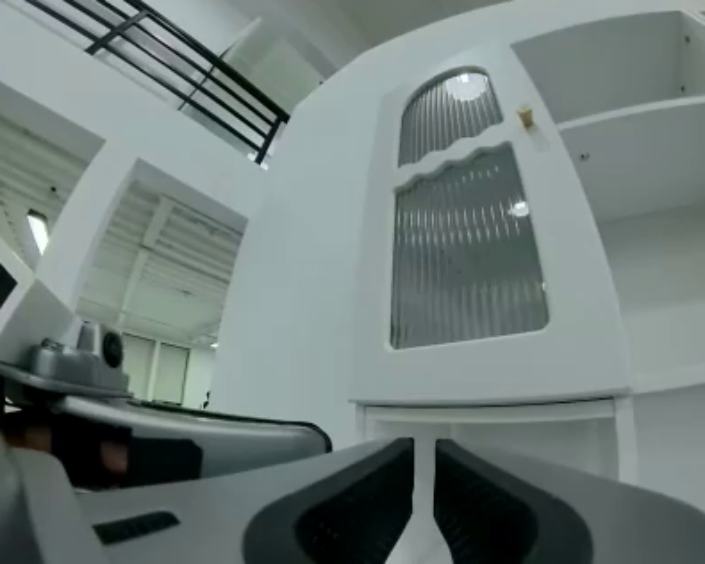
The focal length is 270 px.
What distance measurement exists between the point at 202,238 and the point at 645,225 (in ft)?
9.31

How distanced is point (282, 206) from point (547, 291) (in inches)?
56.07

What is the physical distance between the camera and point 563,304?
0.18 meters

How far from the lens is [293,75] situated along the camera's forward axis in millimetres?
3373

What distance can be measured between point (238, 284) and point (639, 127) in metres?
1.66

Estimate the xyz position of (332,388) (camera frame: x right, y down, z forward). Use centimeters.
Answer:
(-6.0, 27.8, 69.7)

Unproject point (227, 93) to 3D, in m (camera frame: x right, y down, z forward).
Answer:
(-1.143, -1.599, 2.129)

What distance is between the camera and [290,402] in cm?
81.4

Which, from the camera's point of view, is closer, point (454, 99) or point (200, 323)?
point (454, 99)

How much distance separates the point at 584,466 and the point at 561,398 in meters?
0.26

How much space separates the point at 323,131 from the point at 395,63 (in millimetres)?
556

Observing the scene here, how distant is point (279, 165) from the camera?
1.86 metres

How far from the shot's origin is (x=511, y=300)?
0.731ft

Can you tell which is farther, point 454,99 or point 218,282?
point 218,282

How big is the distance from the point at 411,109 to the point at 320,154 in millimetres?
1010

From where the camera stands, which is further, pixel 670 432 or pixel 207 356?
pixel 207 356

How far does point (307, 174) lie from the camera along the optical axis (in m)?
1.39

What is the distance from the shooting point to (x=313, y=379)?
767 mm

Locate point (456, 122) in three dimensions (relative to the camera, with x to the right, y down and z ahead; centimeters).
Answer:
(14.5, -25.2, 36.9)

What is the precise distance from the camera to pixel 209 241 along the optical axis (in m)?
2.48

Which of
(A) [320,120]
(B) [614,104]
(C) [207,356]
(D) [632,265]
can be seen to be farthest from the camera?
(C) [207,356]

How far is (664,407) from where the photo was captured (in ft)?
0.65

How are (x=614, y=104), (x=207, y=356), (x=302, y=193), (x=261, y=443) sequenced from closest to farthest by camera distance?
(x=261, y=443), (x=614, y=104), (x=302, y=193), (x=207, y=356)
